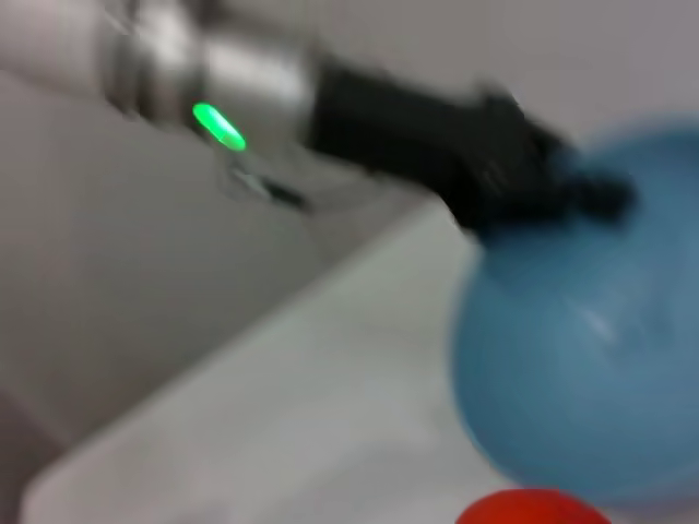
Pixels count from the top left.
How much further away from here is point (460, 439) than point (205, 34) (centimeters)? 11.4
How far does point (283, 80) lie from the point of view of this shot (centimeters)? 31.4
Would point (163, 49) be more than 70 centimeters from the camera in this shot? no
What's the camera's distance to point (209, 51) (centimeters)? 31.4
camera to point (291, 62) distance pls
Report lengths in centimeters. 31.5
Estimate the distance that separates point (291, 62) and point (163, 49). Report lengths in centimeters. 5.9
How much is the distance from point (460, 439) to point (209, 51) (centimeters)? 27.8
